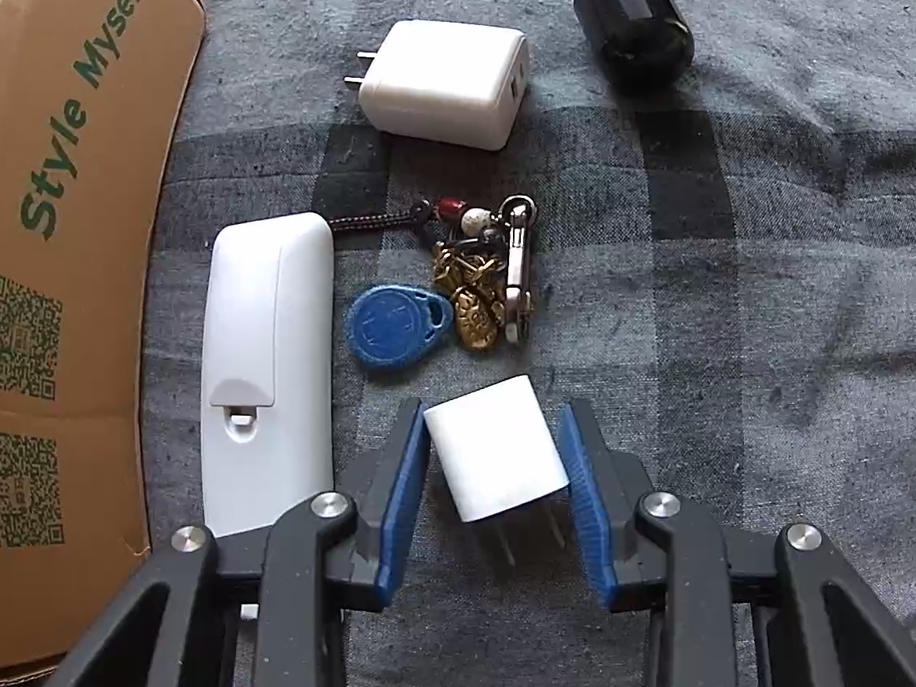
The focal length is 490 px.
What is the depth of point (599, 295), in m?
0.142
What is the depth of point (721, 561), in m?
0.061
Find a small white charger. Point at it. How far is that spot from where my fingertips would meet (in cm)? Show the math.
Where the fingertips would meet: at (500, 421), depth ≈ 12.9 cm
Small white charger: at (498, 447), depth ≈ 10.6 cm
Forward = object depth - fingertip depth = 10.6 - 12.9 = -2.3 cm
Right of the fingertips ≈ -0.1 cm
Down from the fingertips ≈ 0.0 cm
Total distance = sqrt(forward^2 + right^2 + down^2) = sqrt((-2.3)^2 + (-0.1)^2 + 0.0^2) = 2.3 cm
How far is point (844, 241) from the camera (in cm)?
13.6
